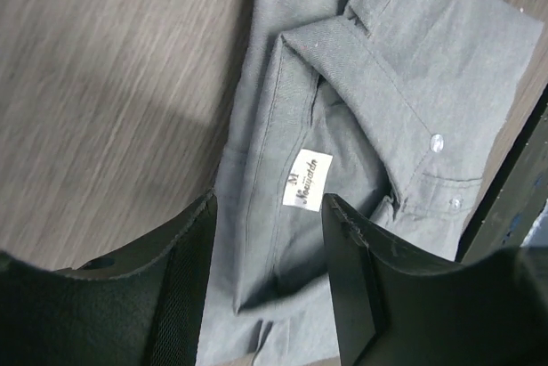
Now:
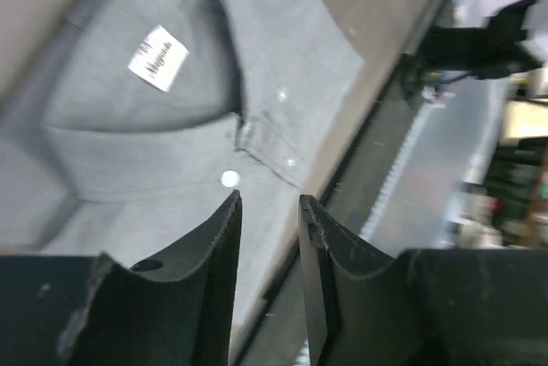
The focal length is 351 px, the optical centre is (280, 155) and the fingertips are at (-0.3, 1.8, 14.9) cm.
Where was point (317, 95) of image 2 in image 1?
[481, 111]
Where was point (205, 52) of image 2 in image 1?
[349, 148]
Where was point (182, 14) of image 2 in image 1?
[318, 124]
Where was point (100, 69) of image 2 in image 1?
[260, 225]
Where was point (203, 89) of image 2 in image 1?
[354, 187]
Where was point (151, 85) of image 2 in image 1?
[305, 209]
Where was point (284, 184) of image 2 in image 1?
[451, 224]
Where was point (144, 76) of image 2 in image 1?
[297, 204]
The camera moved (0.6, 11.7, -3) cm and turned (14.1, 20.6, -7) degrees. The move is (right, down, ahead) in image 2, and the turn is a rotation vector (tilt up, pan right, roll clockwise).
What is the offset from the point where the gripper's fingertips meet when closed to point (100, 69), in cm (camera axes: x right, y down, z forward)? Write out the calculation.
Match in image 1: (260, 225)
Lens distortion: small
Without the rotation = (260, 225) rotated by (-14.1, -20.6, 7) degrees = (99, 323)
Disparity in y = 323 - 69 = 254 px
Pixels from centre = 323 - 155 = 168 px
Depth = (focal length * move down - pixels from centre * move ahead) / disparity = (351 * 11.7 - 168 * (-3)) / 254 = (4106.7 - (-504)) / 254 = 4610.7 / 254 = 18.2 cm
Right of the camera = (x - centre x) * depth / focal length = (100 - 280) * 18.2 / 351 = -9.3 cm
Down from the camera = (y - centre y) * depth / focal length = (69 - 155) * 18.2 / 351 = -4.5 cm
Offset = (right, down, depth) - fingertips = (-9.3, -4.5, 18.2) - (-0.3, 1.8, 14.9) = (-9.0, -6.3, 3.3) cm
Between the fingers? no
